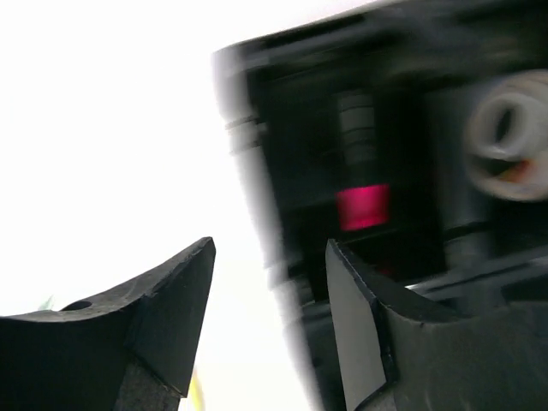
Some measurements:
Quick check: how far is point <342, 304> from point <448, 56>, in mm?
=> 169 millimetres
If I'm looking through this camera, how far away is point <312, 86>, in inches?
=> 9.2 inches
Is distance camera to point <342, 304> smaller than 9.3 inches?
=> yes
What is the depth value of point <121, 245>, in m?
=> 0.285 metres
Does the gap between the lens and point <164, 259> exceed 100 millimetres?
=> yes
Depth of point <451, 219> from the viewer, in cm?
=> 20.3 centimetres
